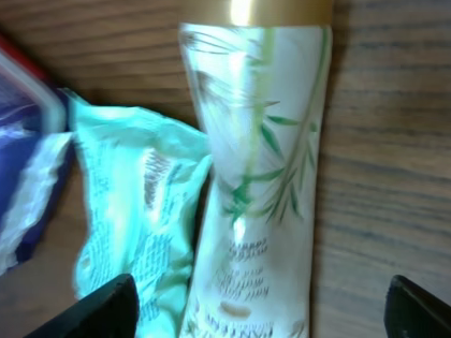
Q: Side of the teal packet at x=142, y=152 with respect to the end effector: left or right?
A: left
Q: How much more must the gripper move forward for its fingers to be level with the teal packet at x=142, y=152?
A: 6.6cm
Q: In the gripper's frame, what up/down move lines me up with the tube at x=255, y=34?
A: up: 6.5cm
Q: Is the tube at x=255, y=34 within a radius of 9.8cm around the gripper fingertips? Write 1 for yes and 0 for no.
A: 1
